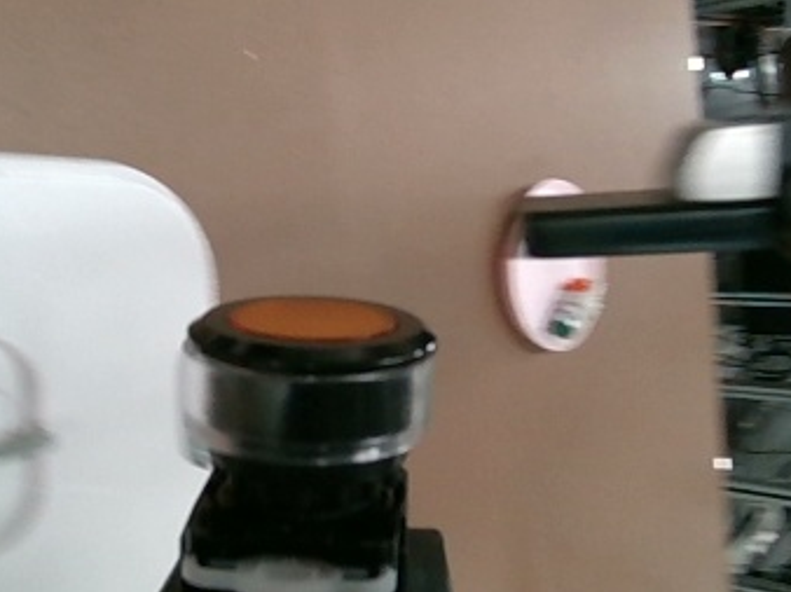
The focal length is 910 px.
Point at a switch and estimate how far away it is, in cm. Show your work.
Location: (310, 398)
Opposite edges: (184, 545), (401, 560)
Span in the image = sqrt((401 - 184)^2 + (560 - 545)^2) = 218 px
Physical span ≈ 2.8 cm
Distance = focal length * physical span / span in the image = 910 * 2.8 / 218 = 11.7 cm
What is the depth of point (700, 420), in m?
1.301
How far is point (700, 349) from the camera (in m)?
1.303
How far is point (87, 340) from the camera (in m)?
0.403
